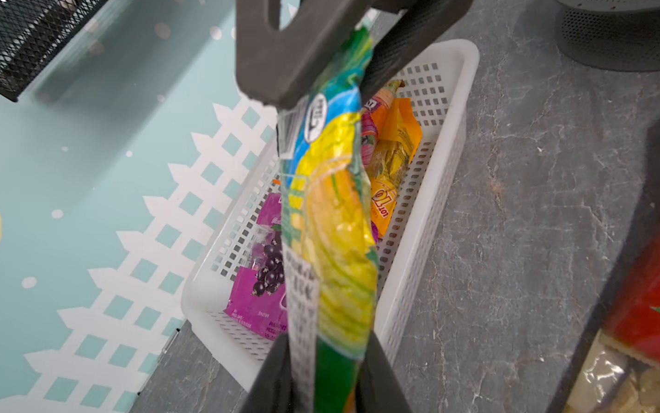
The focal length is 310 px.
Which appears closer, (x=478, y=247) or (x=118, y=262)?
(x=478, y=247)

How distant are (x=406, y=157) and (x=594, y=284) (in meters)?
0.201

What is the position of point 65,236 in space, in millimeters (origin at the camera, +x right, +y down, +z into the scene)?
(-370, 38, 428)

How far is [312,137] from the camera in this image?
7.5cm

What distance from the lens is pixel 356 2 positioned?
0.207 feet

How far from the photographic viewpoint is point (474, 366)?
26.6 centimetres

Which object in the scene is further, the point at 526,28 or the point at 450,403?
the point at 526,28

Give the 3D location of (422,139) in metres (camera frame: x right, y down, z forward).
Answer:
(0.122, -0.086, 0.409)

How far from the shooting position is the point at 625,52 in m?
0.309

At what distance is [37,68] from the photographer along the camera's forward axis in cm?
25.2

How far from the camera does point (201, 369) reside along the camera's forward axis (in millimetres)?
446

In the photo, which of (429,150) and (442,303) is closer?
(442,303)

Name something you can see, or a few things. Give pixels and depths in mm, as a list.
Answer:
- green candy bag (333, 218): 68 mm
- white basket (463, 59): 296 mm

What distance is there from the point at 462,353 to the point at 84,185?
1.656ft

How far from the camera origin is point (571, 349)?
0.779ft

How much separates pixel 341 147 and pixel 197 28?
53.2 centimetres

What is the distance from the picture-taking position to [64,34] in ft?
0.862

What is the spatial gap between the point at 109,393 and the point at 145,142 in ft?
1.236
